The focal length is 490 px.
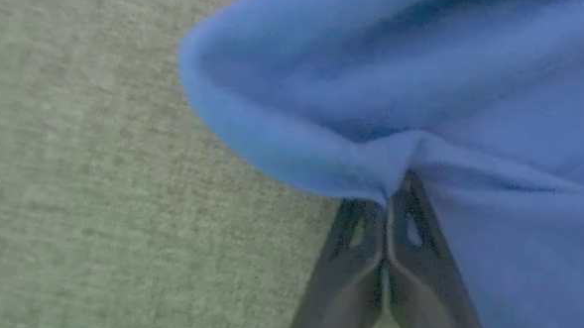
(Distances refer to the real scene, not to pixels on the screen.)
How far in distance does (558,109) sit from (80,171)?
0.334 ft

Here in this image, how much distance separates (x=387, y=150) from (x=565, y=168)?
0.047 meters

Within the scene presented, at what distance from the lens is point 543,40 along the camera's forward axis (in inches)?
3.77

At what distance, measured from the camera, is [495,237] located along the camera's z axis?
3.92 inches

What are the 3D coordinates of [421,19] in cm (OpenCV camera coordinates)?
(2.8, -3.2, 10.2)

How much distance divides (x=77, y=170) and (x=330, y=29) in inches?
2.07

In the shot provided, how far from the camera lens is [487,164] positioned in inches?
3.97

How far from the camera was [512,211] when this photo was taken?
0.099 meters

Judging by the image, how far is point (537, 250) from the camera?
10.0 centimetres

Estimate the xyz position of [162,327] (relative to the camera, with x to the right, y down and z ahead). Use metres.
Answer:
(-0.022, 0.029, 0.095)

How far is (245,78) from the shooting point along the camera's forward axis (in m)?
0.099

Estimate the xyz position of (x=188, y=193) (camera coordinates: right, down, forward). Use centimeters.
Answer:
(-1.8, 0.5, 9.7)

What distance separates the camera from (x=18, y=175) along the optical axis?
96mm

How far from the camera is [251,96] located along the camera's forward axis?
0.327 ft

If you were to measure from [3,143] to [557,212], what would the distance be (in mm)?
108

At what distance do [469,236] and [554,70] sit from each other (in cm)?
4.7

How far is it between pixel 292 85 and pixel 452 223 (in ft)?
0.145

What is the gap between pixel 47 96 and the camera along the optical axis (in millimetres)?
98
